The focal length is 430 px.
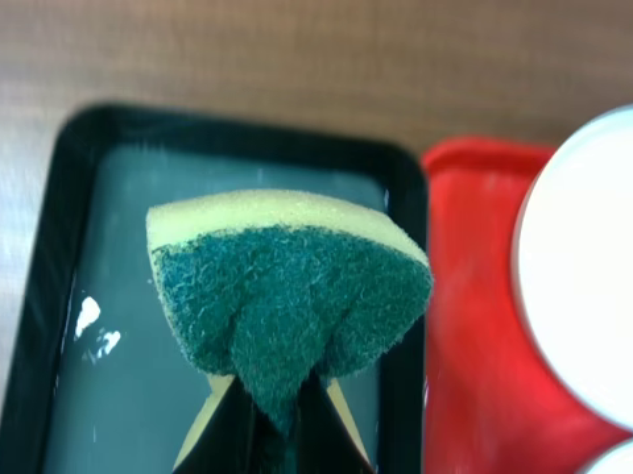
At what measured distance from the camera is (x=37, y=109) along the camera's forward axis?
0.771ft

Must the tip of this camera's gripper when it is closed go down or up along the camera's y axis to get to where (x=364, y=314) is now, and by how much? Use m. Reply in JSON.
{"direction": "up", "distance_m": 0.020}

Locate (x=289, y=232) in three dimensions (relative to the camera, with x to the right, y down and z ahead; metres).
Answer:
(-0.005, -0.001, 0.069)

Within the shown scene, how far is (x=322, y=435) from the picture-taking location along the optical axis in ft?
0.211

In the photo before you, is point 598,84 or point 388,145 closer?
point 388,145

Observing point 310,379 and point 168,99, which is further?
point 168,99

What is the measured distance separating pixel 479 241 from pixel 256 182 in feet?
0.462

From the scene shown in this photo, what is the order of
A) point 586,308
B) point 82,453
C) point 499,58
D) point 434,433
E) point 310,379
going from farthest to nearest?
point 499,58 → point 586,308 → point 434,433 → point 82,453 → point 310,379

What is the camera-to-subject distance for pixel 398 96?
0.934ft

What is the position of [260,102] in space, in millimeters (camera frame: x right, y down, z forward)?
(-35, -84, 265)

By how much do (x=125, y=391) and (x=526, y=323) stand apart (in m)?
0.230

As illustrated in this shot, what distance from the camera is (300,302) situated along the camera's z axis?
7.4 cm

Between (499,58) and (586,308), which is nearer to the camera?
(586,308)

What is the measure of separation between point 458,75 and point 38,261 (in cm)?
27.6

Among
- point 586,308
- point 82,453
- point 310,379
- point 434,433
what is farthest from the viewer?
point 586,308

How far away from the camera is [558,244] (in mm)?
273

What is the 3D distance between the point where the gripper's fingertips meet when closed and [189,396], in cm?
14.7

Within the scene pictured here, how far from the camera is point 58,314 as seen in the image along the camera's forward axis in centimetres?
20.4

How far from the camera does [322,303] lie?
0.076 metres

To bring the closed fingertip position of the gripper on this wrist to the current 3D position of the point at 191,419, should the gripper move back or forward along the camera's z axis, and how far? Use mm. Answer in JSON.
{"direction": "forward", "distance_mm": 124}

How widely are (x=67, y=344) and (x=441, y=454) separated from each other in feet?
0.691

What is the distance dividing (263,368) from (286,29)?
257 millimetres

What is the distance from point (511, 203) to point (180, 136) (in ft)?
0.678

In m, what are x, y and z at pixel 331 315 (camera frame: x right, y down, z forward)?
(0.002, 0.014, 0.078)

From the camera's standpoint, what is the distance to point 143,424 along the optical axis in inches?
8.39

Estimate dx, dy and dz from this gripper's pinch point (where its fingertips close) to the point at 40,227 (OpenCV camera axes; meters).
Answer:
(-0.116, -0.038, 0.088)

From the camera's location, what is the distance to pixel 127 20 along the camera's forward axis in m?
0.257
